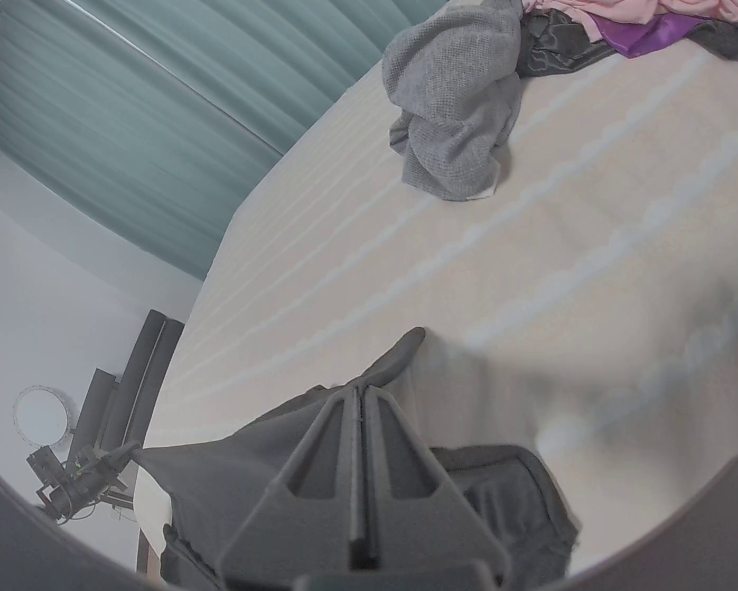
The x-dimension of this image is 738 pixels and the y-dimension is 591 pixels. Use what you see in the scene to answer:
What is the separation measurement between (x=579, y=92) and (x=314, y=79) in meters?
1.294

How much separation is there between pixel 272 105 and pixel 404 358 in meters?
1.450

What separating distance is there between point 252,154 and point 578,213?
5.277 feet

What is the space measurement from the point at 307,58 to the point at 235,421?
1.408 metres

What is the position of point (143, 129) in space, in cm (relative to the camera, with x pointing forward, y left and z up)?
(110.4, 132.2, 92.1)

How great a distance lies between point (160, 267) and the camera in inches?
80.53

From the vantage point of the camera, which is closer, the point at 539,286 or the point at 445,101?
the point at 539,286

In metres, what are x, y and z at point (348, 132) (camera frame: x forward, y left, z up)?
(0.571, 0.045, 0.378)

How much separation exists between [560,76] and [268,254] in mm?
577

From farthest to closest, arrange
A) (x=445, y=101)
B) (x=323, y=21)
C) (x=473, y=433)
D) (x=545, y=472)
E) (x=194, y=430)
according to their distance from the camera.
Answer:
(x=323, y=21) → (x=194, y=430) → (x=445, y=101) → (x=473, y=433) → (x=545, y=472)

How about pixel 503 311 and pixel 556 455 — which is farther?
pixel 503 311

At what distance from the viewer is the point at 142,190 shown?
1443 mm

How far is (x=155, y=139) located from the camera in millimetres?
1167

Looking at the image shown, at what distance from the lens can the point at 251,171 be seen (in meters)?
1.421

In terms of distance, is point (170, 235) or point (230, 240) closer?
point (230, 240)

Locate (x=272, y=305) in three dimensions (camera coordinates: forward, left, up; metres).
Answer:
(0.430, 0.156, -0.018)

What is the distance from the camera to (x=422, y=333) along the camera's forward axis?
0.686ft

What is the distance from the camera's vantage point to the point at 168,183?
1427 millimetres

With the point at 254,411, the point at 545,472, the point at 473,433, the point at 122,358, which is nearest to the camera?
the point at 545,472

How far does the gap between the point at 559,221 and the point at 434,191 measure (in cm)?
11.9

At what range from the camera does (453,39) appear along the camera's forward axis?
192mm

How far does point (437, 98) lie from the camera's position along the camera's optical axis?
0.195 meters

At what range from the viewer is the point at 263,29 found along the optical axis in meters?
0.824
